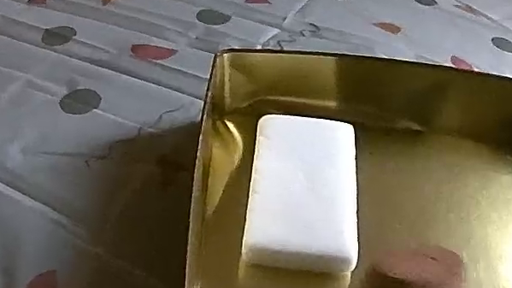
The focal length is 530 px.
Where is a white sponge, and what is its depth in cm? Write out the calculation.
Location: (303, 184)
Opposite edges: (249, 187), (356, 199)
Size in the image = √((356 - 249)² + (199 - 187)²) = 108 px
Real size ≈ 5.8 cm
Depth = focal length × real size / size in the image = 530 × 5.8 / 108 = 28.5 cm
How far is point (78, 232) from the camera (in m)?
0.275
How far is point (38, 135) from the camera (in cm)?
32.4
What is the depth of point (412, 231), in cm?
29.5
